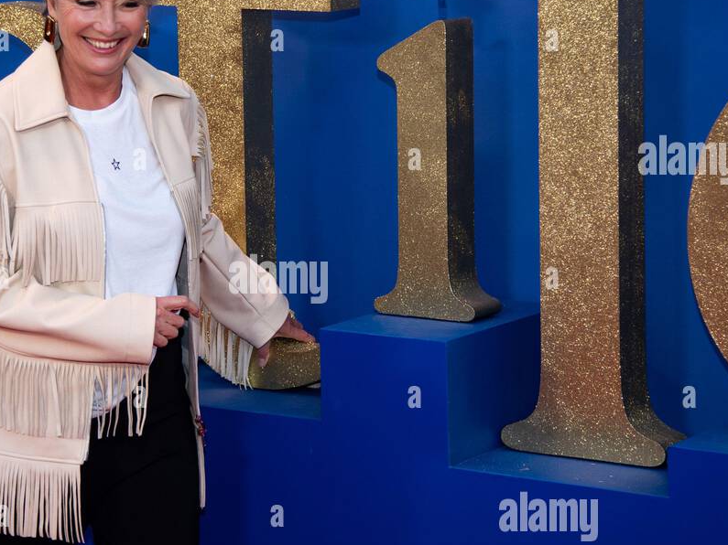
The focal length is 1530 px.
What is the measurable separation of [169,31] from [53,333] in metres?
1.19

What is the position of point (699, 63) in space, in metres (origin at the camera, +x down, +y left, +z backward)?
(-0.37, -0.59, -2.74)

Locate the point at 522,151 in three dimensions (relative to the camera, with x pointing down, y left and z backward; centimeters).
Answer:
(-23, -30, -294)

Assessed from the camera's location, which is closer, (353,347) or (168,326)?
(168,326)

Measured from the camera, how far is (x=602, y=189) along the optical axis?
8.64 feet

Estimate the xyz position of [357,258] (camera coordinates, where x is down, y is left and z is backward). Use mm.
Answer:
(-29, 13, -3141)

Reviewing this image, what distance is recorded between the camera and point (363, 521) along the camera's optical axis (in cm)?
276

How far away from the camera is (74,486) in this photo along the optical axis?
7.62 ft

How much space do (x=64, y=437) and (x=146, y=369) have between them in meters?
0.16

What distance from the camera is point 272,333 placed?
2.70 metres

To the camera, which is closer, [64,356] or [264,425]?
[64,356]

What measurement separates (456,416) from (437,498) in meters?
0.15

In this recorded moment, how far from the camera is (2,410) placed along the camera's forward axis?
2.36 metres

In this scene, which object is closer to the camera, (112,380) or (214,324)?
(112,380)

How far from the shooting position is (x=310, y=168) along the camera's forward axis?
3162mm

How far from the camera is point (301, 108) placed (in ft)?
10.4

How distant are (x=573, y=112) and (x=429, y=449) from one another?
63cm

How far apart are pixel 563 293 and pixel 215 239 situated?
0.61 m

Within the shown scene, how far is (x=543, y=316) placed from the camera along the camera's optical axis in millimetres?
2726

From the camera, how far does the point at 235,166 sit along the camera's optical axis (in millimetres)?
2966

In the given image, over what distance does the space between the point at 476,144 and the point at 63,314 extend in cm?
104
